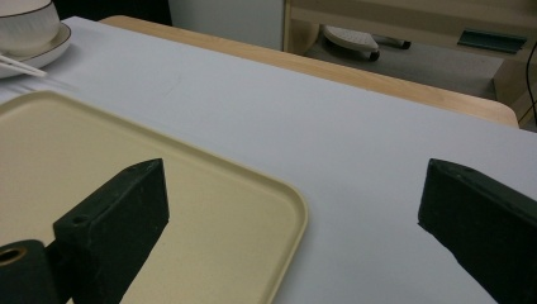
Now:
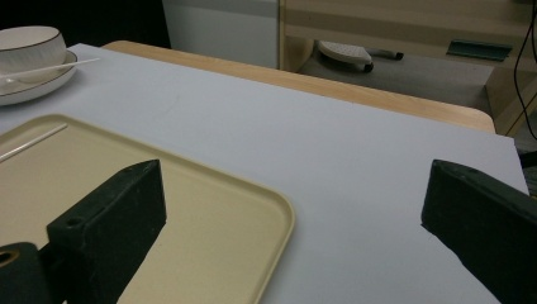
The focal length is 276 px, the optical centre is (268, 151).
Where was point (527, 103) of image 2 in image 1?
[536, 98]
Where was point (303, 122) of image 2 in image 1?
[314, 109]
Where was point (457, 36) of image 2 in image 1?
[470, 25]
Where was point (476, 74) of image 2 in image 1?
[485, 66]
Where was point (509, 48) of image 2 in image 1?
[523, 40]
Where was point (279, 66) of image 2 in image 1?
[283, 49]
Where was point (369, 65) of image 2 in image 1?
[375, 53]
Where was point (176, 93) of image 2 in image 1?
[178, 73]
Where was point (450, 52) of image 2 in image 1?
[461, 42]
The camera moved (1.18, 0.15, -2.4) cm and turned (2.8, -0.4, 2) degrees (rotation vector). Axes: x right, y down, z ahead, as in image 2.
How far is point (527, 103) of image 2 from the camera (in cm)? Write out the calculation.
Same point in image 1: (536, 98)
Lens distortion: small
Corrected for the turn = (536, 98) rotated by (-2.8, 0.4, -2) degrees = (536, 102)
Parallax in x = 536 - 527 = 9 px, too small to triangulate
Depth by eye ~ 112.8 cm
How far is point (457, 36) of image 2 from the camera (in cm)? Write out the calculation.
Same point in image 1: (470, 25)
Lens distortion: small
Corrected for the turn = (470, 25) rotated by (-2.8, 0.4, -2) degrees = (464, 34)
Parallax in x = 464 - 457 = 7 px, too small to triangulate
Depth by eye ~ 112.6 cm
